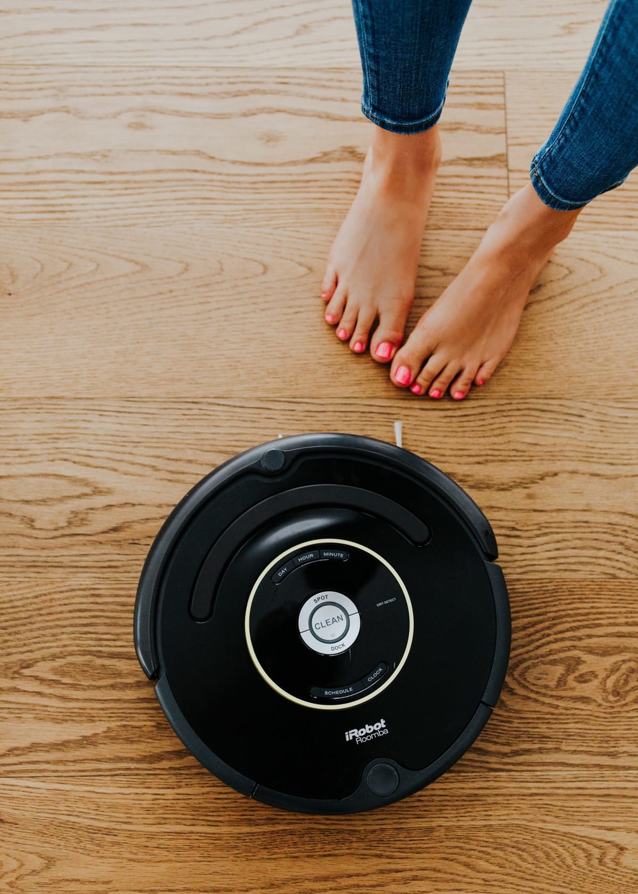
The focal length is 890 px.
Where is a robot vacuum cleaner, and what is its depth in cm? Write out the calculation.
Pixel: (325, 622)
Opposite edges: (285, 440), (363, 810)
Size in the image = √((363 − 285)² + (810 − 440)²) = 378 px
Real size ≈ 34.0 cm
Depth = focal length × real size / size in the image = 890 × 34.0 / 378 = 80.1 cm
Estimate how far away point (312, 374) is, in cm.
91.6
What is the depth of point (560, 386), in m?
0.92
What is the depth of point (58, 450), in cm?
89.7
